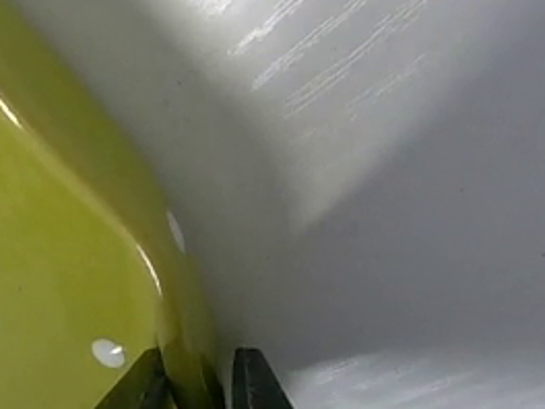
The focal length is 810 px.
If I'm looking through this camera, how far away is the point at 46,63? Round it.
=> 5 inches
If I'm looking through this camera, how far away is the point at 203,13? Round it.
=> 5 inches
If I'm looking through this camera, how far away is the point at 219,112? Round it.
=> 5 inches
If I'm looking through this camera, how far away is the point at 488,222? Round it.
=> 5 inches
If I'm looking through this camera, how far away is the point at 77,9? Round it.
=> 5 inches
